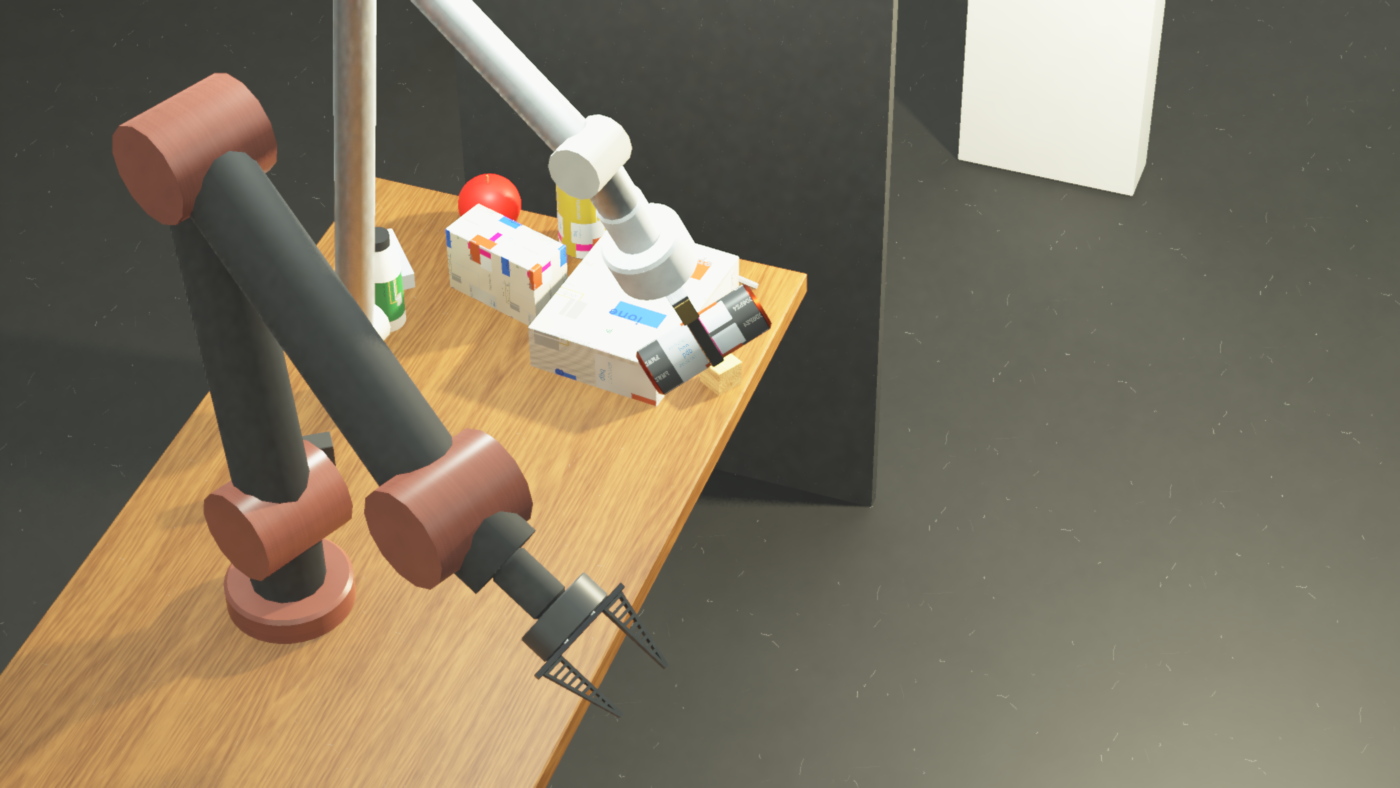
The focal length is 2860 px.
sensor-to-box located at (504, 263) distance: 3.25 meters.
nearer to lens (the point at (100, 157) / the cube located at (723, 375)): The cube located at (723, 375).
depth to the can located at (684, 351): 2.85 meters.
excess range of the point at (523, 230) relative to the point at (473, 63): 0.61 meters.
more distant: the point at (286, 638) or the point at (276, 134): The point at (276, 134).
the point at (340, 2) depth estimate: 2.80 meters.
3D dist the cube located at (723, 375) to the box located at (504, 263): 0.29 meters.
